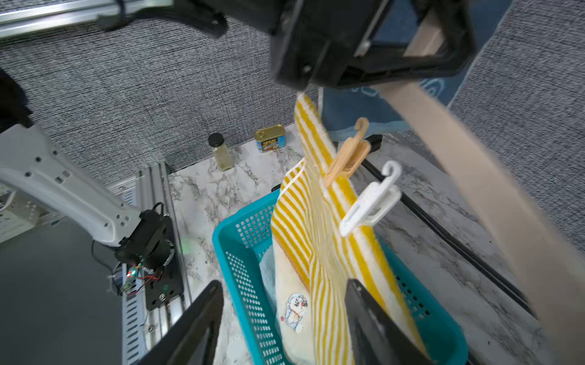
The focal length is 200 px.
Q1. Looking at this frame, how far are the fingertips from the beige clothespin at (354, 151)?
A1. It's 13.3 centimeters.

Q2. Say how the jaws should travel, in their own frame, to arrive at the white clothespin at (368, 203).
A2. Head 5.8 centimeters to the right, 0.9 centimeters up and 5.8 centimeters forward.

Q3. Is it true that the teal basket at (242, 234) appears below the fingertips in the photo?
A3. No.

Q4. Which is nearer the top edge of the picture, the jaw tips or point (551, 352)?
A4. The jaw tips are closer to the top edge than point (551, 352).

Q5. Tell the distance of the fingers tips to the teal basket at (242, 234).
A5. Something like 36.1 centimeters.

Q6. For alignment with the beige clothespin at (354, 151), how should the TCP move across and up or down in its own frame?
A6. The in-plane displacement from the gripper axis to the beige clothespin at (354, 151) amounts to 6.2 centimeters to the right and 2.4 centimeters up.

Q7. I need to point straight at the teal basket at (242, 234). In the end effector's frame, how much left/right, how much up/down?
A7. Aligning the claw with the teal basket at (242, 234) in the tool frame takes 9.4 centimeters to the left and 21.1 centimeters down.

